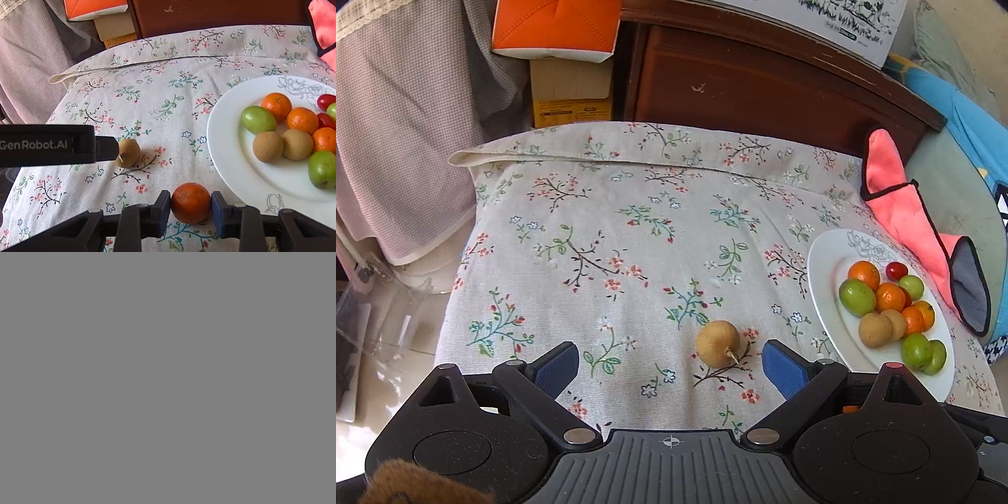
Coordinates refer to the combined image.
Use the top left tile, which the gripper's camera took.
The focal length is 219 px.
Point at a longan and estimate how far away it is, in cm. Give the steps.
Pixel: (128, 153)
Endpoints: (126, 168), (131, 138)
Size in pixels = √((131 - 126)² + (168 - 138)²) = 30 px
Real size ≈ 3.1 cm
Depth = focal length × real size / size in pixels = 219 × 3.1 / 30 = 22.6 cm
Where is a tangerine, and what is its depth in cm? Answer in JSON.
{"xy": [190, 203], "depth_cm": 13.1}
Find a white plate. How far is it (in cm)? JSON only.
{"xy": [251, 182], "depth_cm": 17.4}
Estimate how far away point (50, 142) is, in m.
0.087
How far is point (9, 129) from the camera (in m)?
0.071
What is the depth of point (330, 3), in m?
0.270
